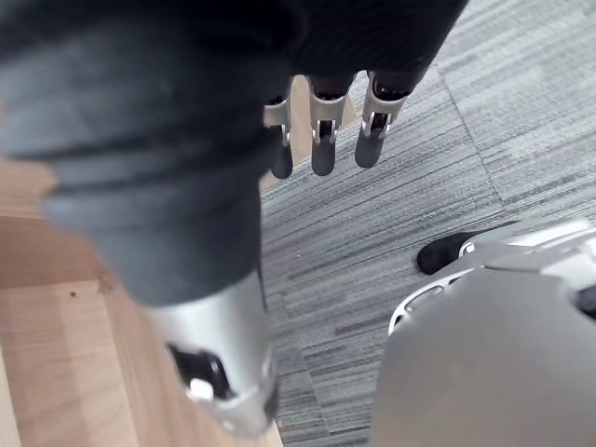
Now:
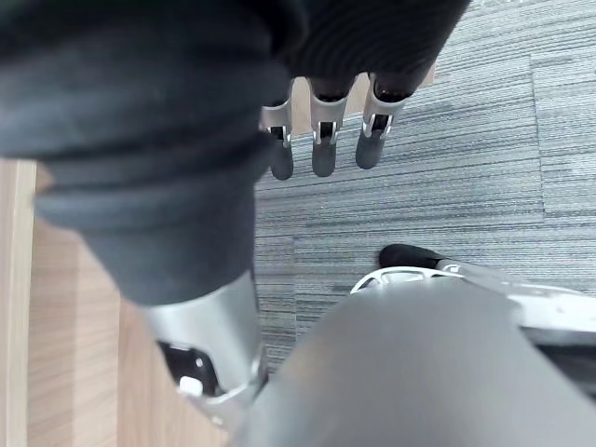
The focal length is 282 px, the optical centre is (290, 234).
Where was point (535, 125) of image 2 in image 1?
[464, 124]
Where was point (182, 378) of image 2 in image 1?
on the gripper
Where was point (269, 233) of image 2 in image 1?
hidden
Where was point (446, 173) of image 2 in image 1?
[400, 191]
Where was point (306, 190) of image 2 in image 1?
[279, 244]
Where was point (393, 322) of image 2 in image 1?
out of view
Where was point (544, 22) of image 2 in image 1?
hidden
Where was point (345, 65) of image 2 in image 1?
on the gripper
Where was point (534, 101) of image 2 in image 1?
[454, 104]
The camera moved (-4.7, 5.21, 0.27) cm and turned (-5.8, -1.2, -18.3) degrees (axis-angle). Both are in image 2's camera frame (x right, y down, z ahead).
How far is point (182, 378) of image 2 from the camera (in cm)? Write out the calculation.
Same point in image 1: it moves with the camera, so can't triangulate
Depth ~ 7.3 cm
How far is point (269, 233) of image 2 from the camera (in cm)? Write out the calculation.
Same point in image 1: hidden, so can't triangulate
Depth ~ 68.7 cm
